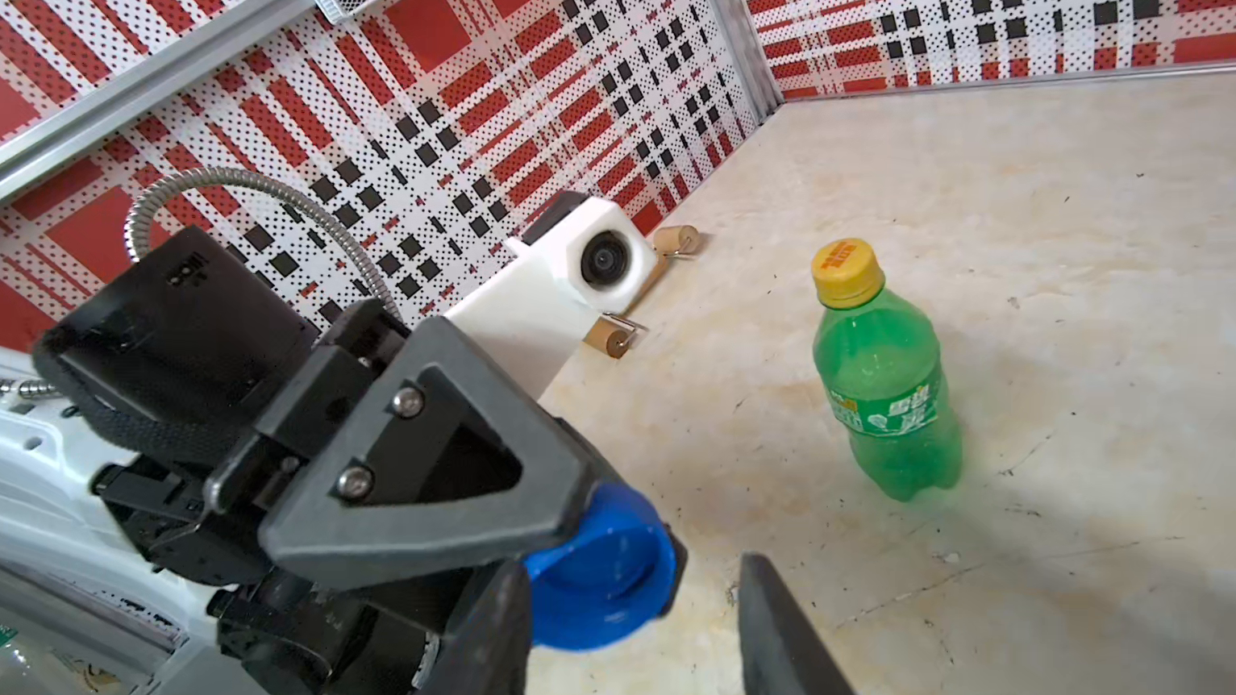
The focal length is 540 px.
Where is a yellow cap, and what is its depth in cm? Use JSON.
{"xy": [848, 274], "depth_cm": 25.4}
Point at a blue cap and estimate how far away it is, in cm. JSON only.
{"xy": [606, 576], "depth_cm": 11.4}
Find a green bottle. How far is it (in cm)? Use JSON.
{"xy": [875, 342], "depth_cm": 26.8}
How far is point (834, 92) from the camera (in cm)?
81.6
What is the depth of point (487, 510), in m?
0.107
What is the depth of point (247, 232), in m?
0.561
